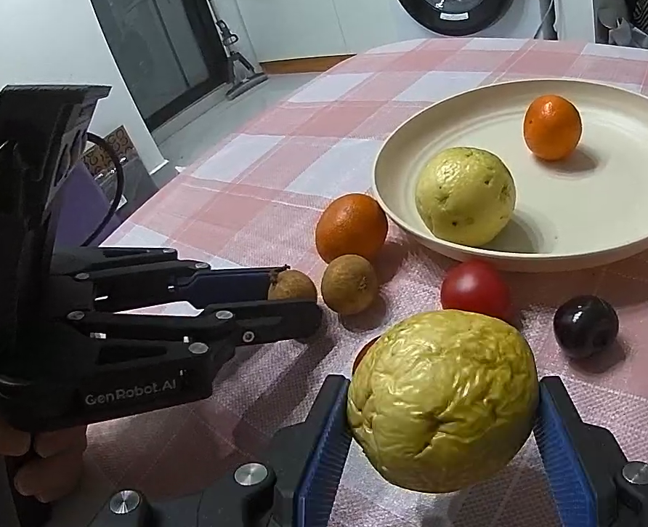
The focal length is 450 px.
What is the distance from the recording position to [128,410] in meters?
0.14

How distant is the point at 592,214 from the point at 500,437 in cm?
16.4

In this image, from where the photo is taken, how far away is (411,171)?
0.919ft

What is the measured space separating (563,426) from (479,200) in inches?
4.83

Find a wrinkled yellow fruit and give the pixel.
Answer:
(441, 403)

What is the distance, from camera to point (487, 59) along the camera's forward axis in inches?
16.68

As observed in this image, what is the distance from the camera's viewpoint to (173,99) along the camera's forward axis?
2.39 m

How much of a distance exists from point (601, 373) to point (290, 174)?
27.9 cm

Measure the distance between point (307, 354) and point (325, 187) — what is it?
14.9 centimetres

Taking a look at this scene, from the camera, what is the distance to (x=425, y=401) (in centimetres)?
9.0

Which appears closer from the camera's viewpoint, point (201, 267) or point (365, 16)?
point (201, 267)

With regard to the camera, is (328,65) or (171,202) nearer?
(171,202)

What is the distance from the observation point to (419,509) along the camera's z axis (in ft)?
0.45

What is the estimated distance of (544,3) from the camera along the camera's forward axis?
106.7 cm

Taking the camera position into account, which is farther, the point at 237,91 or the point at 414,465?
the point at 237,91

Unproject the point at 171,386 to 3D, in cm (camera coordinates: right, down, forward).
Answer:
(-5.4, 4.0, 14.4)

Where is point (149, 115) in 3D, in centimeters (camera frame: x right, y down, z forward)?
(-103.6, -81.9, 231.4)

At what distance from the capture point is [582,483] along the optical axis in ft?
0.20
